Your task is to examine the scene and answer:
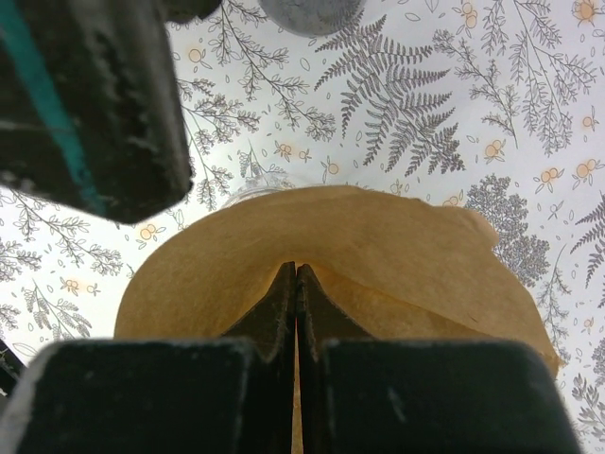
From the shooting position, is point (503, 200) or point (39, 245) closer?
point (39, 245)

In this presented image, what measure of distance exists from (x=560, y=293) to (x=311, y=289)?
35.4 cm

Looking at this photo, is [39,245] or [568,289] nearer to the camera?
[39,245]

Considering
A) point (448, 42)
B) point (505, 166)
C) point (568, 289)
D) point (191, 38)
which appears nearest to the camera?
point (191, 38)

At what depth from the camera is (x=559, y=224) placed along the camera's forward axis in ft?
1.123

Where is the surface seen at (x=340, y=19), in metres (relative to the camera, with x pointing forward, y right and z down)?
(0.278, 0.030, -0.158)

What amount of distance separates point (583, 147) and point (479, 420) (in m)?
0.393

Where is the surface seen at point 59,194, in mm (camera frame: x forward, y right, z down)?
(43, -29, -4)

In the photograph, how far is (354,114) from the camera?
0.971ft

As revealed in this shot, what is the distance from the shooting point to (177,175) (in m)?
0.044

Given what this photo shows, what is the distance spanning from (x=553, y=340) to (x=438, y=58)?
0.298 meters

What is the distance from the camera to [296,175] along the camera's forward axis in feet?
0.984

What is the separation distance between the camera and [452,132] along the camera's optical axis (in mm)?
310

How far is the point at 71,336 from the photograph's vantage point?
0.303 metres

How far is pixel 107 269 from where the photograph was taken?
0.969 feet

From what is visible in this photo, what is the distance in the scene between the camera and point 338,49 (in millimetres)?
284

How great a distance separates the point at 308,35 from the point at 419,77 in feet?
0.310

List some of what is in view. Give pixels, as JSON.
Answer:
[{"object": "coffee filter", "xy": [359, 236]}]
